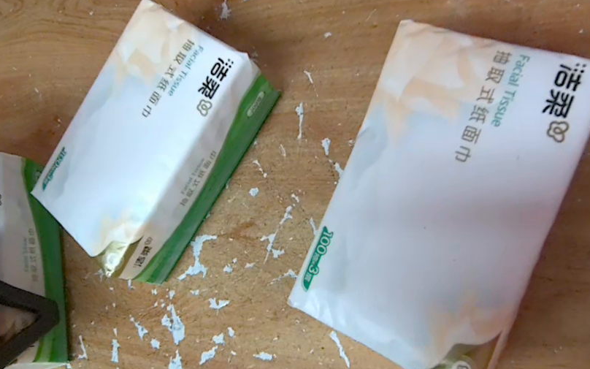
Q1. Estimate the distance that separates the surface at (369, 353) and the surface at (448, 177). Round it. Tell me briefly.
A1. Roughly 10 centimeters.

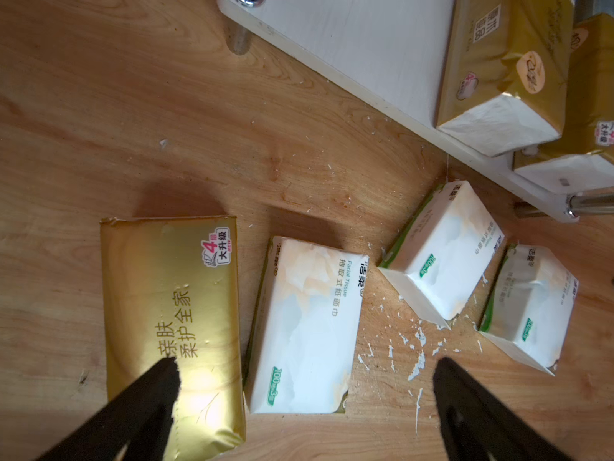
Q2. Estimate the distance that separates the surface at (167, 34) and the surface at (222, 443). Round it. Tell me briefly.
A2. Roughly 32 centimeters.

